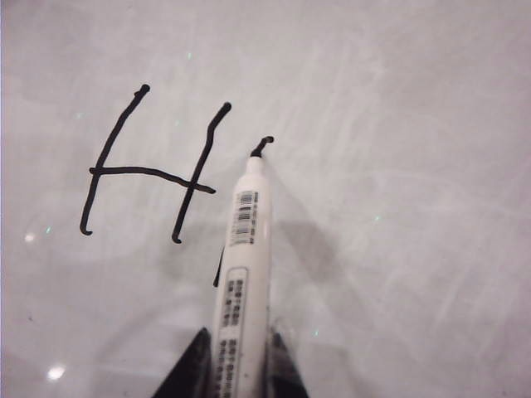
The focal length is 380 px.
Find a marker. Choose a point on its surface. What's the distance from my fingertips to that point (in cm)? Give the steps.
Where the fingertips would meet: pixel (234, 344), depth ≈ 9.6 cm
Marker: pixel (241, 329), depth ≈ 9.3 cm
Forward = object depth − fingertip depth = 9.3 − 9.6 = -0.3 cm
Right of the fingertips ≈ 0.2 cm
Down from the fingertips ≈ -0.5 cm
Distance = √(forward² + right² + down²) = √((-0.3)² + 0.2² + (-0.5)²) = 0.6 cm
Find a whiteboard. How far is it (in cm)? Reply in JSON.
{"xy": [392, 104], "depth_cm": 14.6}
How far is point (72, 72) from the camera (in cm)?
16.2
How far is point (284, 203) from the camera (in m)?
0.166
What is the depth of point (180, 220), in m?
0.177
